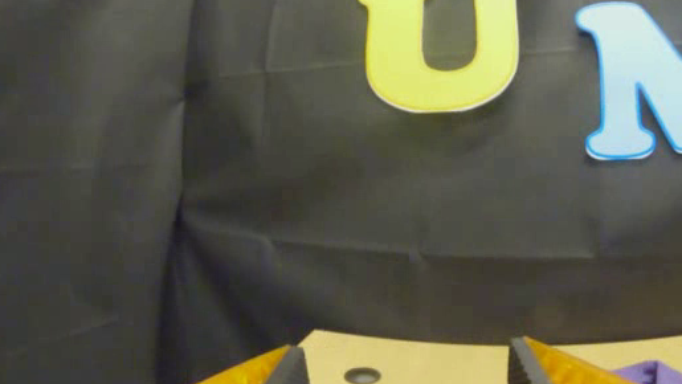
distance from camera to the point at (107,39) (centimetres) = 85.4
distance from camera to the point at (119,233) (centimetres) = 94.6
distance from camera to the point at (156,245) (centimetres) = 106.0
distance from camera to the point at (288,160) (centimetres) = 93.3
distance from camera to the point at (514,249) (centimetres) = 70.3
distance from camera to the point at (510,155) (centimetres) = 69.8
